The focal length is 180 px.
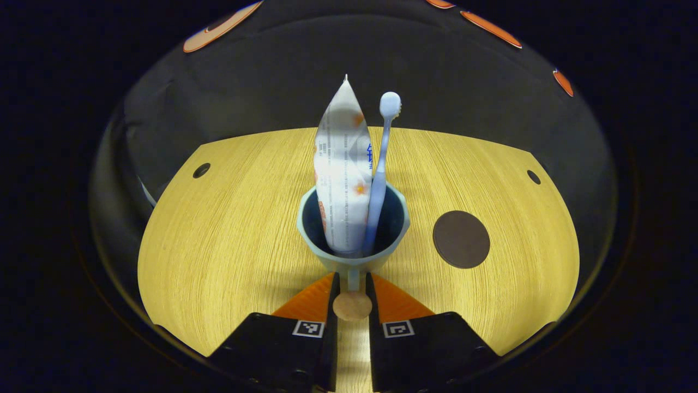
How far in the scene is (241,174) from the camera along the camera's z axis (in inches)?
11.26

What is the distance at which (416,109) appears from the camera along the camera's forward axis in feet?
1.000

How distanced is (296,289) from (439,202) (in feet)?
0.750

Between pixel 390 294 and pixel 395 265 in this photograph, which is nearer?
pixel 390 294

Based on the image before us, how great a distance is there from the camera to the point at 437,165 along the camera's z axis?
0.281 m

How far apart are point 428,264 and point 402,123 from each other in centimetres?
32.9

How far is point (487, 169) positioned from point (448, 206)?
177 millimetres

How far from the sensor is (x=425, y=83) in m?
0.241

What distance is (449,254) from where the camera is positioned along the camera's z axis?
0.180m

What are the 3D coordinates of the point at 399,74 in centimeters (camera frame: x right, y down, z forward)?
(9.4, -26.3, 23.2)

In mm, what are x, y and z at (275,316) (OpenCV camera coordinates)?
(-39, 71, 67)

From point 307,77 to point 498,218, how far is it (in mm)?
440

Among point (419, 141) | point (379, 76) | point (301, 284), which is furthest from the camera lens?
point (419, 141)

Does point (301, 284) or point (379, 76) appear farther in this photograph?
point (379, 76)

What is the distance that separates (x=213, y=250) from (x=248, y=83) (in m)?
0.360

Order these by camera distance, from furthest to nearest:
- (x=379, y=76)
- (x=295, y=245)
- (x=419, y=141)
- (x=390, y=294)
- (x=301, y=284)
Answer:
(x=419, y=141)
(x=379, y=76)
(x=295, y=245)
(x=301, y=284)
(x=390, y=294)

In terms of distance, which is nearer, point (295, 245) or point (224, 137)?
point (295, 245)

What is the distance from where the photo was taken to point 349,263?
10.1 centimetres

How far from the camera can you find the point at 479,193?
23.9 cm

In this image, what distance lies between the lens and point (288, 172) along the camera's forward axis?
0.923 ft

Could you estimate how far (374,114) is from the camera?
32.8 cm

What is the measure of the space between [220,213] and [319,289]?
23.2 cm

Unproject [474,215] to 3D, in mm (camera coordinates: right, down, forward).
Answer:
(191, 26, 213)
